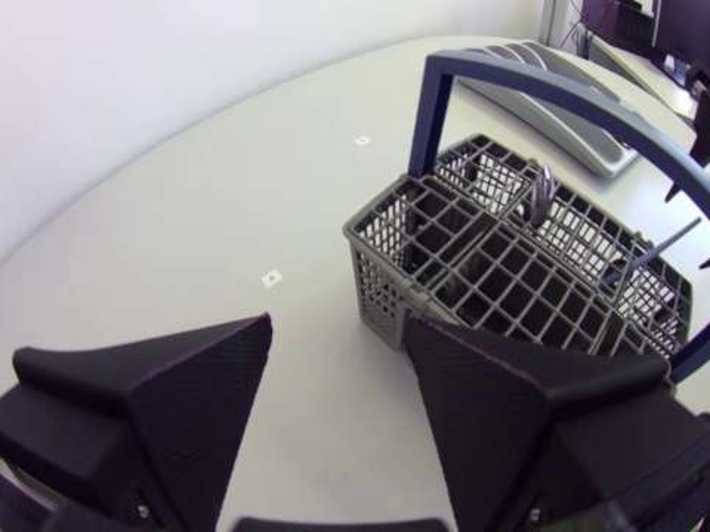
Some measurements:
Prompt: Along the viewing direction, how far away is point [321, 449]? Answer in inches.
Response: 9.0

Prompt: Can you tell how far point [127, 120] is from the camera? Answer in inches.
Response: 16.7

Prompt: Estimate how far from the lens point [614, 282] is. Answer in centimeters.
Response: 16.0

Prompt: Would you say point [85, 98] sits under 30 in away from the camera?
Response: Yes.

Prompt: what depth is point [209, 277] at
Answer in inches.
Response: 12.8

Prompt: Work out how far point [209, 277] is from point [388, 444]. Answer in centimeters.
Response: 23.5

